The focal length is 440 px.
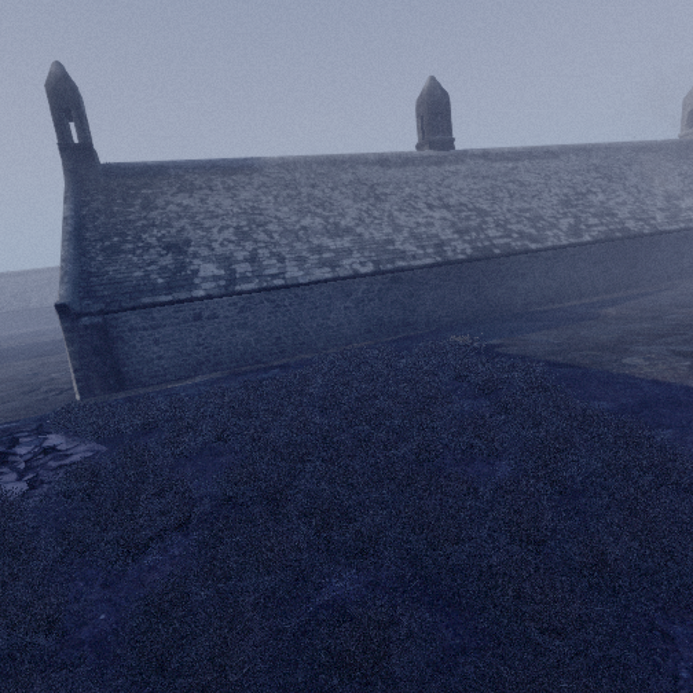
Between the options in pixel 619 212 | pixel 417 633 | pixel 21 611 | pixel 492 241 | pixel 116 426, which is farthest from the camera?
pixel 619 212

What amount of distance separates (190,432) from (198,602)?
16.4 ft

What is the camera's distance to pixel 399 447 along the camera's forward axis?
724cm

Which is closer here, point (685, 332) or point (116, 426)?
point (116, 426)

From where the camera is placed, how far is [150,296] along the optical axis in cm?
1546

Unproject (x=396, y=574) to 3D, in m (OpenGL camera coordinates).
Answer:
(0.52, -2.39, -4.56)

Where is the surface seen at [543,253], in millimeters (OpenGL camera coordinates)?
(9629, 4513, -22108)

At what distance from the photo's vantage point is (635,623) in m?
3.82

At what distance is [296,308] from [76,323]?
771 cm

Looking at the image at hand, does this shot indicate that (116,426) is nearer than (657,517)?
No

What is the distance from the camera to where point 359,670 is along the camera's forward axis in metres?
3.37

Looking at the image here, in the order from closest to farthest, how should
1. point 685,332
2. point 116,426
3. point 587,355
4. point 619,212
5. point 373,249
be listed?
1. point 116,426
2. point 587,355
3. point 685,332
4. point 373,249
5. point 619,212

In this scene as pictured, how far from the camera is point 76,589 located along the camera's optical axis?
5.00m

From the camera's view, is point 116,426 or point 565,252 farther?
point 565,252

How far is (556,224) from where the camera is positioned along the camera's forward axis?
2344cm

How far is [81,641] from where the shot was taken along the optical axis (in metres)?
4.21

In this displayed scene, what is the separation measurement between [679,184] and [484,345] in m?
24.3

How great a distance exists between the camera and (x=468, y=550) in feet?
14.5

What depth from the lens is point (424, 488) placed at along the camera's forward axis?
5.72m

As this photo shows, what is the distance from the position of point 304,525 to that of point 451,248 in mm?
17657

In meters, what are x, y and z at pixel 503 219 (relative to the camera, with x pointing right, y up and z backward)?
(7.97, 6.43, -22.93)

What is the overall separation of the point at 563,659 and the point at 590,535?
1.84 meters

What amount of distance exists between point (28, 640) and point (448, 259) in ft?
61.8
